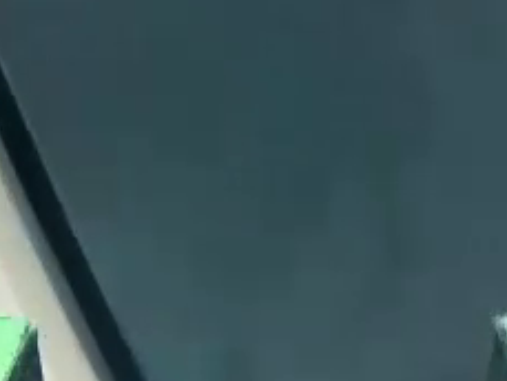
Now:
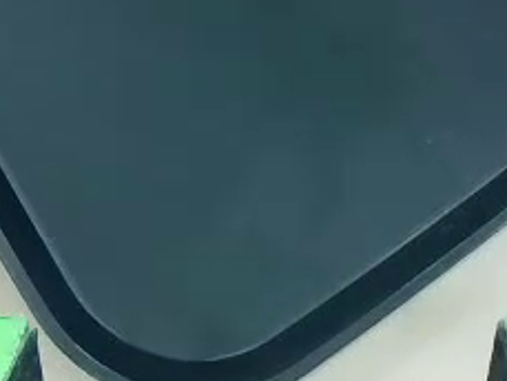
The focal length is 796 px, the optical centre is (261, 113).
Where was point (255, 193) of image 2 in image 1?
out of view
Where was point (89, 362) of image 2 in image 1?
out of view
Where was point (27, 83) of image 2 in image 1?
out of view
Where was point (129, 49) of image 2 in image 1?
out of view
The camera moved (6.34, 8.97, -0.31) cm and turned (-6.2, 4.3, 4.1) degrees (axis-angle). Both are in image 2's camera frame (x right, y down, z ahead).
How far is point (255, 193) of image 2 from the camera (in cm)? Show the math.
In image 1: out of view, so can't triangulate
Depth ≈ 26.1 cm
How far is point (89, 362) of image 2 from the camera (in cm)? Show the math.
In image 1: out of view, so can't triangulate
Depth ≈ 22.2 cm
